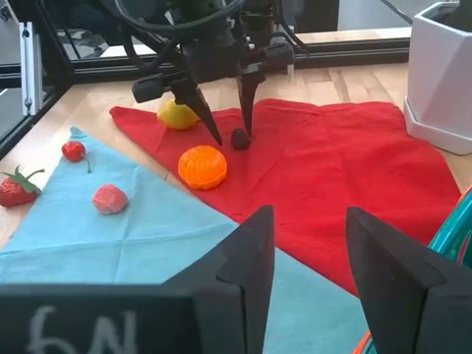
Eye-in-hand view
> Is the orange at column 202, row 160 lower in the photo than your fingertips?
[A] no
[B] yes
[A]
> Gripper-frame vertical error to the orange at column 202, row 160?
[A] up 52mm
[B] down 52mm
[B]
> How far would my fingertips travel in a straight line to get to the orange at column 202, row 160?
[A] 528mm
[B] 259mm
[B]
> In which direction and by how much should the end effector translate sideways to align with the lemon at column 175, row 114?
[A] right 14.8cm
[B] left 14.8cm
[B]
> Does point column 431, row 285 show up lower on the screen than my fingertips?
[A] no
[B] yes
[B]
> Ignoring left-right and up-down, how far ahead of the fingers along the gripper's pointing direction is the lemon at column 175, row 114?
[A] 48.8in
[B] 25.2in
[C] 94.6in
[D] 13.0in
[D]
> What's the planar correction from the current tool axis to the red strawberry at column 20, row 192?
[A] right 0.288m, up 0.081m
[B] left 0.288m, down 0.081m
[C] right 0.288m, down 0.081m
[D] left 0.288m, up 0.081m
[B]
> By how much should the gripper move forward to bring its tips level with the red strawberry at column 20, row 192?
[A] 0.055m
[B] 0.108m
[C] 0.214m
[C]
